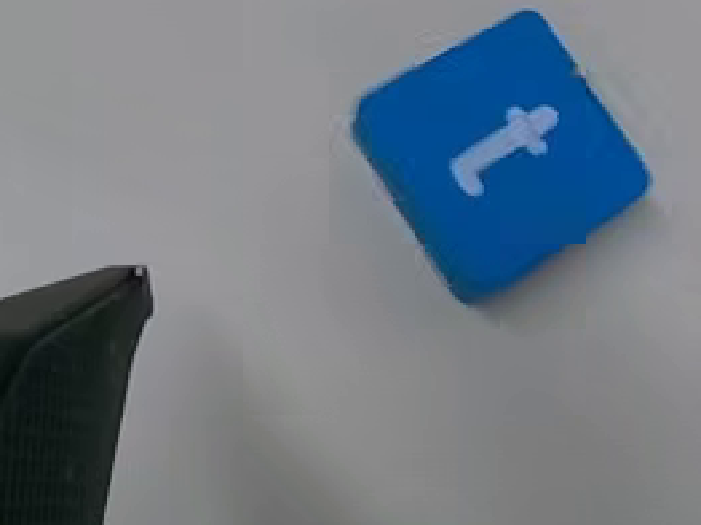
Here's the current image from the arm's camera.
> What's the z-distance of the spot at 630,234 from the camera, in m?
~0.143 metres
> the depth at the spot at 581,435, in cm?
~13.5 centimetres
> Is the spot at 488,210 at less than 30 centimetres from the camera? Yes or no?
yes
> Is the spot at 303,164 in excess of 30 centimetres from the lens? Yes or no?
no
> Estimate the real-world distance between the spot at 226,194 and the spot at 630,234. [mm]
~55 millimetres
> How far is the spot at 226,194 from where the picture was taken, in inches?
~5.5 inches
